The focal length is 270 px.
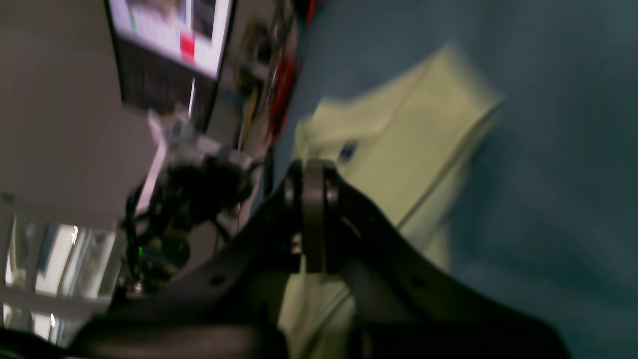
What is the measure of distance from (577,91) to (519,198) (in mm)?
39

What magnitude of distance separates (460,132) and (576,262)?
7.0 cm

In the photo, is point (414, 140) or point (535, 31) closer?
point (535, 31)

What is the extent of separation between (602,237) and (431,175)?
0.070 meters

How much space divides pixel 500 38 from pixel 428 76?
1.66 inches

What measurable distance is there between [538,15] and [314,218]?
0.122 metres

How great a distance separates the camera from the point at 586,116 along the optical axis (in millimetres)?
86

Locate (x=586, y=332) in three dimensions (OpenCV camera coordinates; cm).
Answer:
(7.3, 4.2, 7.4)

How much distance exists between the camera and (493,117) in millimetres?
116

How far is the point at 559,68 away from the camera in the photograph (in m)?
0.097

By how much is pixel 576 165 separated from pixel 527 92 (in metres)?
0.036

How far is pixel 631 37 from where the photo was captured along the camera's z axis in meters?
0.080

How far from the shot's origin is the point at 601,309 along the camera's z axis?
0.072 meters

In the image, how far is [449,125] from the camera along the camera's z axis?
138mm

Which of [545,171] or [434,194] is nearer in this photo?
[545,171]

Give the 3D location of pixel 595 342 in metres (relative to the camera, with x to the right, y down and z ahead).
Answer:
(0.074, 0.043, 0.071)

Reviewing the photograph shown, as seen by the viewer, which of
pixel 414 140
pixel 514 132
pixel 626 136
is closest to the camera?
pixel 626 136

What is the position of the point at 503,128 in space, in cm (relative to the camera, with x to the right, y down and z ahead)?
(7.5, -2.1, 11.0)

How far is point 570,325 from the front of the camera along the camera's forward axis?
0.253 feet

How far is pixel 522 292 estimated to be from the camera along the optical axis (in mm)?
91

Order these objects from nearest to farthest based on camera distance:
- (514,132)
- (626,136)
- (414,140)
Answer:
(626,136) < (514,132) < (414,140)

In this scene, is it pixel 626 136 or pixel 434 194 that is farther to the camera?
pixel 434 194

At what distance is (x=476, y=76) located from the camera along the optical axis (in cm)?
13.0
